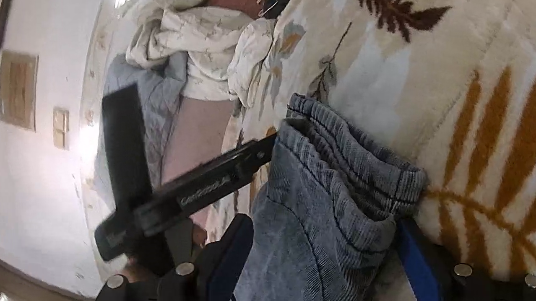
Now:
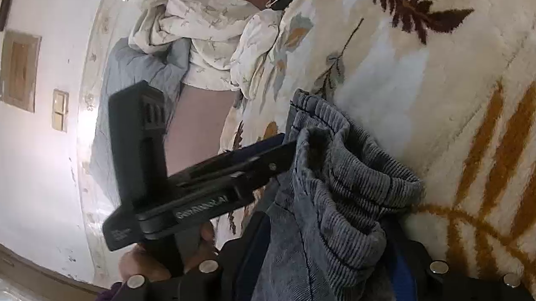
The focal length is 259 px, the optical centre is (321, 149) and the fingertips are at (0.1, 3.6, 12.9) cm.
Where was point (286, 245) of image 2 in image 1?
[290, 239]
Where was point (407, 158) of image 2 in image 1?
[397, 148]
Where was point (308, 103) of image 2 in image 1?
[304, 106]
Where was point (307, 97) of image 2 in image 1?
[303, 100]
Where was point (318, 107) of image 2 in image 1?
[314, 109]
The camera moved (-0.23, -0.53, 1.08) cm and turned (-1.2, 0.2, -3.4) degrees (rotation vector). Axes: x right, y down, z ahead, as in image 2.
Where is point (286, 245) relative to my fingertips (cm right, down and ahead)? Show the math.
Same point in image 1: (290, 239)
Lens distortion: small
Without the rotation = (290, 239) rotated by (1.2, -0.2, 3.4) degrees = (284, 231)
Parallax in y = 231 - 245 = -14 px
Pixels from centre = 231 - 149 = 82 px
Depth = (focal length · move down - pixels from centre · move ahead) / parallax = (259 · (-0.53) - 82 · 1.08) / (-14) = (-137.27 - 88.56) / (-14) = -225.83 / (-14) = 16.1 cm
Right of the camera ≈ -2.3 cm
Down from the camera ≈ 6.3 cm
From the fingertips = (right, down, depth) - fingertips = (-2.3, 6.3, 16.1) - (0.1, 3.6, 12.9) = (-2.4, 2.7, 3.2) cm
Between the fingers? no
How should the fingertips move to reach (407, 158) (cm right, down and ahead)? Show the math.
Same point in image 1: (397, 148)
Lens distortion: small
Without the rotation = (397, 148) rotated by (1.2, -0.2, 3.4) degrees = (396, 147)
Parallax in x = 396 - 407 = -11 px
Pixels from centre = 396 - 321 = 75 px
Depth = (focal length · move right - pixels from centre · move ahead) / parallax = (259 · (-0.23) - 75 · 1.08) / (-11) = (-59.57 - 81) / (-11) = -140.57 / (-11) = 12.8 cm
Right of the camera ≈ 4.5 cm
Down from the camera ≈ 0.5 cm
From the fingertips = (right, down, depth) - fingertips = (4.5, 0.5, 12.8) - (0.1, 3.6, 12.9) = (4.4, -3.1, -0.1) cm
Between the fingers? no
